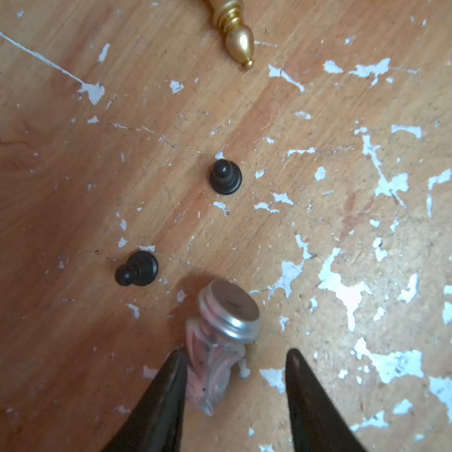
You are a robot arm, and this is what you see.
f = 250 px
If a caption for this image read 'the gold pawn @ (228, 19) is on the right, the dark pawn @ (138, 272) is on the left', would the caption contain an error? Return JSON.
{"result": "no"}
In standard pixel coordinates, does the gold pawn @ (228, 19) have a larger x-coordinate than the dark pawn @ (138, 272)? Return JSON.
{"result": "yes"}
